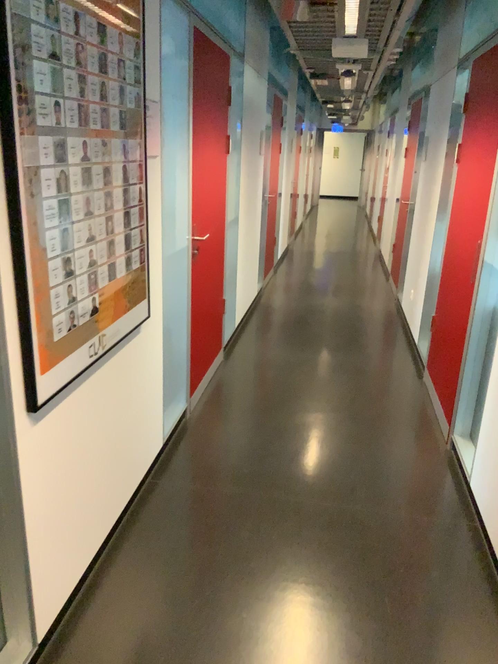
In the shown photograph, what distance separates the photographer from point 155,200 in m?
2.26

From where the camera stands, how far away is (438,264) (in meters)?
4.07

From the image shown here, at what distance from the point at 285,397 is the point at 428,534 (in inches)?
56.4

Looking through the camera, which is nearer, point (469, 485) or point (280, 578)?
point (280, 578)

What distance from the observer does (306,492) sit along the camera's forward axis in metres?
2.63

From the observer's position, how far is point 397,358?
14.5ft

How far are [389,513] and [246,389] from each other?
1.46 m

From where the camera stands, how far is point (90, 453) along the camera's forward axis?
195 cm

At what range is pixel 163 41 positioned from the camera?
8.22 ft

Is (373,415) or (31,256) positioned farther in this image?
(373,415)

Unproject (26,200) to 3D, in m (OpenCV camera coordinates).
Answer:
(-0.54, -0.30, 1.35)

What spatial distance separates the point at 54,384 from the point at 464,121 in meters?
2.96

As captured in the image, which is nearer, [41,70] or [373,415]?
[41,70]

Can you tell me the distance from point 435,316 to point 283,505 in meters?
1.61

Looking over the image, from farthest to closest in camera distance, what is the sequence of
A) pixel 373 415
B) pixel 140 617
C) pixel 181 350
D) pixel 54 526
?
pixel 373 415 > pixel 181 350 > pixel 140 617 > pixel 54 526

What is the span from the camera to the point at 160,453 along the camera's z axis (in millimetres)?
2902

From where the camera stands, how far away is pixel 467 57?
342 centimetres

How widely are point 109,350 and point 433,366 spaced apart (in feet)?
6.88

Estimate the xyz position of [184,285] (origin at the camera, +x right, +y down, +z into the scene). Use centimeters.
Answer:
(-35, -22, 307)

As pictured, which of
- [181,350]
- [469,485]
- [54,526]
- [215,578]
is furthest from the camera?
[181,350]

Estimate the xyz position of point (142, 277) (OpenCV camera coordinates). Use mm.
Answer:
(-433, -194, 2281)

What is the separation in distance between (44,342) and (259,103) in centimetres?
395

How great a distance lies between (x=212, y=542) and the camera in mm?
2270
